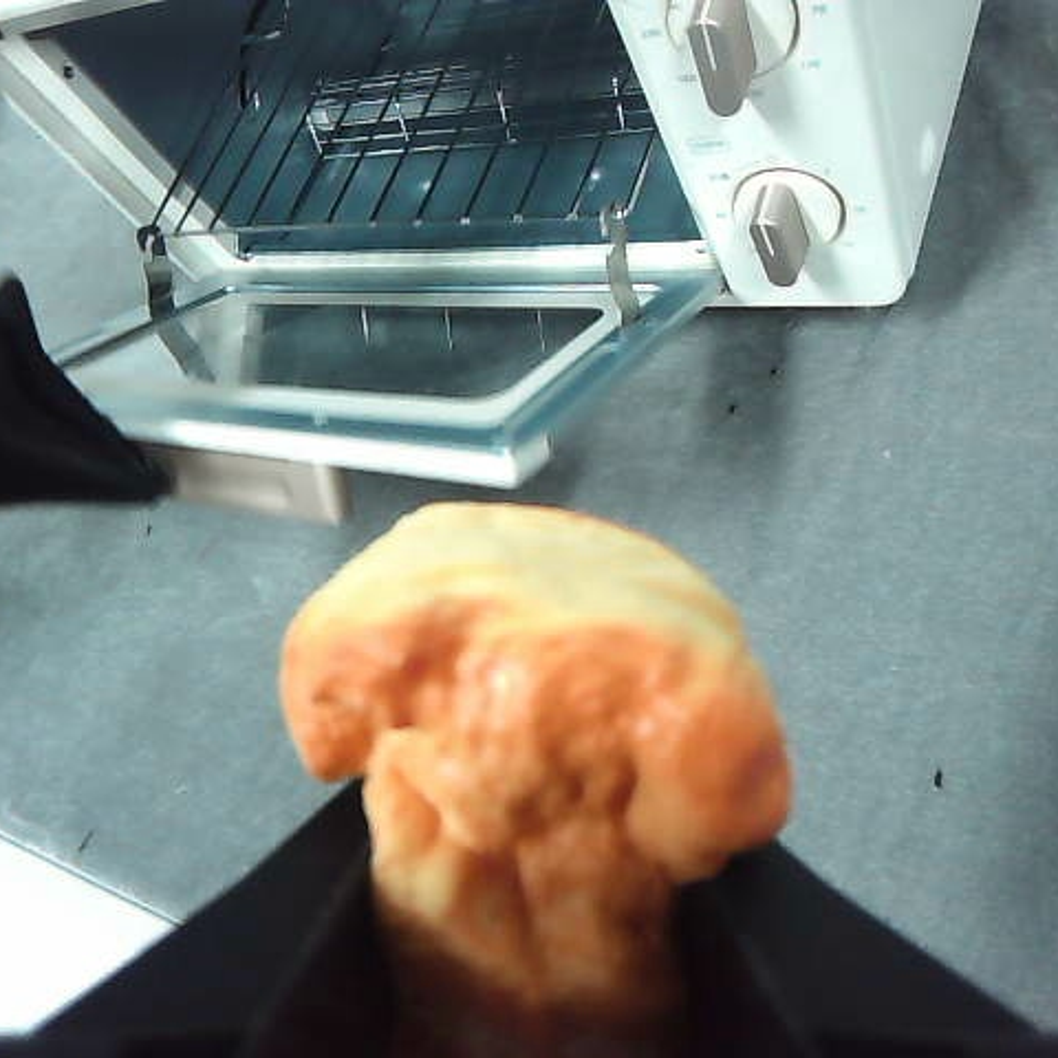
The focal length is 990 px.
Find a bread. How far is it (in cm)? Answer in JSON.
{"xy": [538, 704], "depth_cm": 8.0}
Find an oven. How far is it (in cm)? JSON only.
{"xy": [836, 177], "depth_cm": 31.2}
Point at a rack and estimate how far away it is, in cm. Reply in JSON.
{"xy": [437, 122], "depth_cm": 54.2}
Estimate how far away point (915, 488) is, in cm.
35.2
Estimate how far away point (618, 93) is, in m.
0.491
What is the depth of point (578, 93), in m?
0.505
